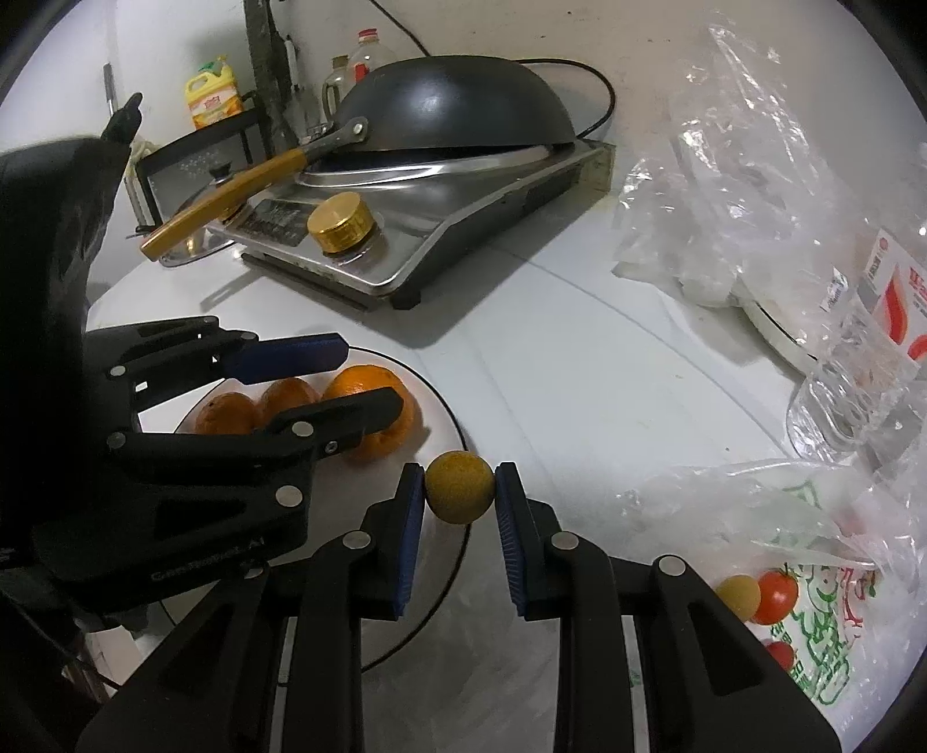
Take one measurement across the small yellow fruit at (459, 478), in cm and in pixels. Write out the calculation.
Real size ≈ 2.5 cm
Edges: (459, 450), (459, 525)
Apparent size = 525 - 450 = 75 px
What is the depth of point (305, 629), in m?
0.049
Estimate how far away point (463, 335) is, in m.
0.245
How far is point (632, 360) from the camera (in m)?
0.221
